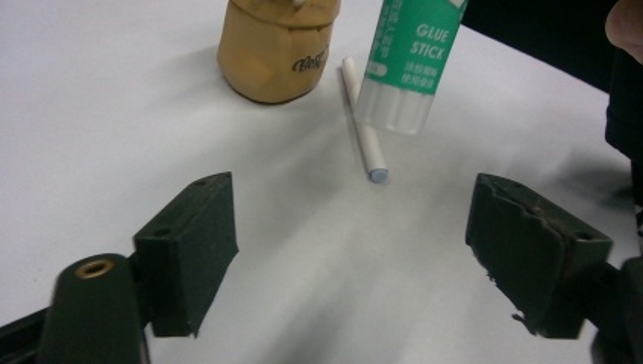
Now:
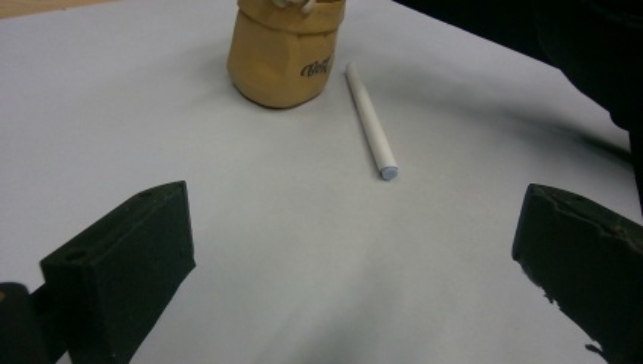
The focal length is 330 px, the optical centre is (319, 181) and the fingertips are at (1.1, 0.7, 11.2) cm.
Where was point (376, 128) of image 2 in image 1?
[368, 128]
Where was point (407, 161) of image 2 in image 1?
[397, 163]
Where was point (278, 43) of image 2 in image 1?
[268, 36]
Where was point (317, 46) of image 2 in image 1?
[310, 40]
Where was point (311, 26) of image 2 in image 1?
[304, 19]
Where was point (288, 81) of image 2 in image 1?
[279, 75]
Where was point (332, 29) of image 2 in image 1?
[327, 23]
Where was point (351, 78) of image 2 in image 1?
[346, 74]
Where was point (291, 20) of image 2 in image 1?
[283, 12]
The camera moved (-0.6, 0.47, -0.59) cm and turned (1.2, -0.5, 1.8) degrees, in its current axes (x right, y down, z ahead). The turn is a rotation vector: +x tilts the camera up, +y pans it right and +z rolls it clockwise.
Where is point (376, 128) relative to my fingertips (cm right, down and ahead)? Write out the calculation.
Same point in image 1: (368, 128)
Lens distortion: small
With the camera's turn undone = (368, 128) rotated by (-1.2, 0.5, -1.8) degrees = (369, 133)
Shift in x = 369 - 376 = -7 px, too small to triangulate
Depth ≈ 24.4 cm
Right of the camera = (x - centre x) × depth / focal length = (376 - 319) × 24.4 / 330 = 4.2 cm
Down from the camera = (y - centre y) × depth / focal length = (128 - 181) × 24.4 / 330 = -3.9 cm
Offset = (right, down, depth) - fingertips = (4.2, -3.9, 24.4) - (1.1, 0.7, 11.2) = (3.1, -4.6, 13.2) cm
Between the fingers? no
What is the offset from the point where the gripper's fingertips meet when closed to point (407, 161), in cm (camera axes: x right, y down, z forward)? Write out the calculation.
Same point in image 1: (397, 163)
Lens distortion: small
With the camera's turn undone = (397, 163) rotated by (-1.2, 0.5, -1.8) degrees = (399, 167)
Shift in x = 399 - 407 = -8 px, too small to triangulate
Depth ≈ 24.2 cm
Right of the camera = (x - centre x) × depth / focal length = (407 - 319) × 24.2 / 330 = 6.5 cm
Down from the camera = (y - centre y) × depth / focal length = (161 - 181) × 24.2 / 330 = -1.5 cm
Offset = (right, down, depth) - fingertips = (6.5, -1.5, 24.2) - (1.1, 0.7, 11.2) = (5.4, -2.2, 13.0) cm
Between the fingers? no
